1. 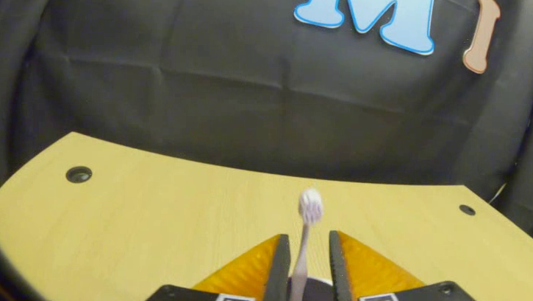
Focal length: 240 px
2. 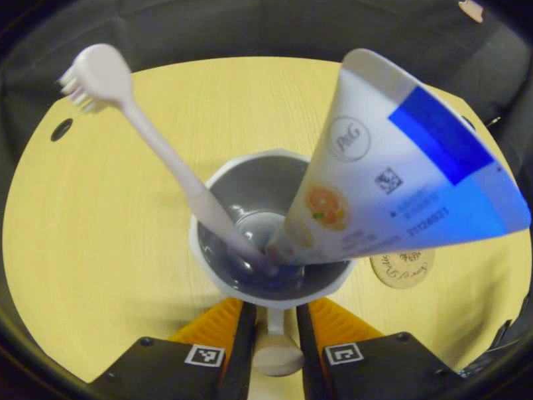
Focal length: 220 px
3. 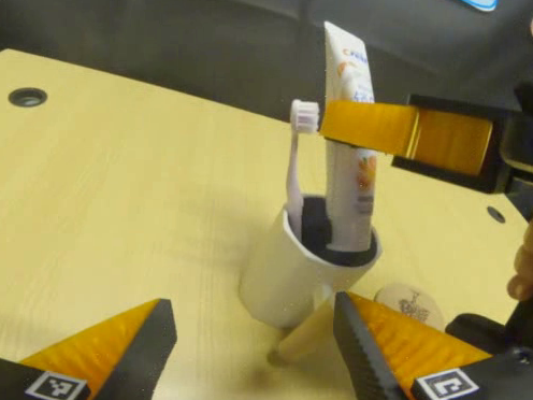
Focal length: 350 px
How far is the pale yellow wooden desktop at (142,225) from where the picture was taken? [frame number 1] 28.4 cm from the camera.
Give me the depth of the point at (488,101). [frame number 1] The camera is 47.9 cm from the point at (488,101).
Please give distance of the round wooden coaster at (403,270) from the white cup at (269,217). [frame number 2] It's about 15.3 cm.
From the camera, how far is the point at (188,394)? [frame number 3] Estimated at 20.0 cm.
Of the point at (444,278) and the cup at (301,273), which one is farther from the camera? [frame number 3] The point at (444,278) lies farther out.
